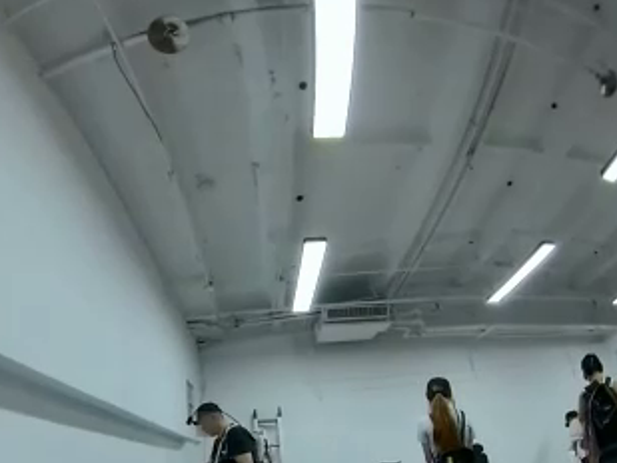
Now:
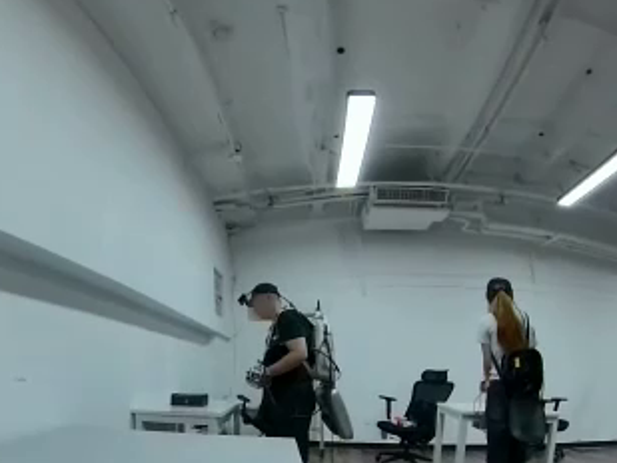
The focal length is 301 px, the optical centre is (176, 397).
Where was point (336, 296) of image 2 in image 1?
[294, 402]
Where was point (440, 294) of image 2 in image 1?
[386, 394]
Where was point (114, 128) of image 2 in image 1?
[114, 268]
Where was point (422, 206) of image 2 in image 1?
[367, 320]
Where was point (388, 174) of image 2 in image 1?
[337, 296]
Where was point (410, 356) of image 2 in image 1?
[362, 453]
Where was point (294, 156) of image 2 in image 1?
[258, 284]
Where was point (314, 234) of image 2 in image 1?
[274, 348]
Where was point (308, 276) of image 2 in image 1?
[269, 384]
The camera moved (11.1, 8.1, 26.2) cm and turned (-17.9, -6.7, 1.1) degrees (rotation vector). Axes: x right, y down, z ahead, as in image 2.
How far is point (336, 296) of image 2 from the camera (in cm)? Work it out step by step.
Match in image 1: (294, 402)
Lens distortion: too large to triangulate
Estimated depth ≈ 330.3 cm
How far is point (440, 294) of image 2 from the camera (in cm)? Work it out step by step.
Match in image 1: (386, 394)
Lens distortion: too large to triangulate
Estimated depth ≈ 281.3 cm
